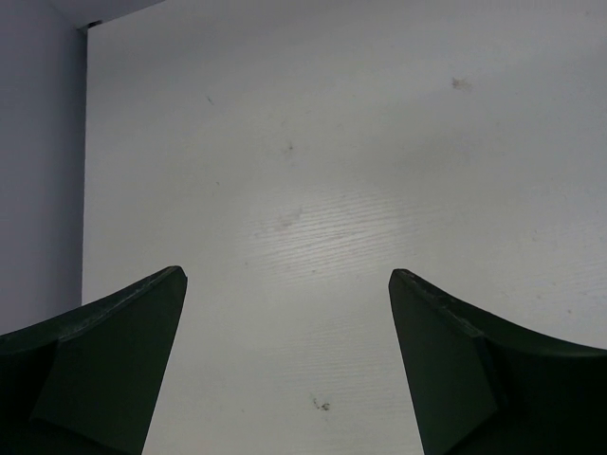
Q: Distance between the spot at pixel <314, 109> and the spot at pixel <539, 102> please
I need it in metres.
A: about 0.229 metres
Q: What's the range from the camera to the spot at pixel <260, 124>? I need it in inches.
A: about 17.4 inches
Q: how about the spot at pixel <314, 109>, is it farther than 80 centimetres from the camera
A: no
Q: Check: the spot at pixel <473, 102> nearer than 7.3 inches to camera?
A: no
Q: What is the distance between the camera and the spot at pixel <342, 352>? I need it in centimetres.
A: about 35.6 centimetres
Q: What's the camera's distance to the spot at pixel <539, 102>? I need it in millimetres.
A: about 362 millimetres
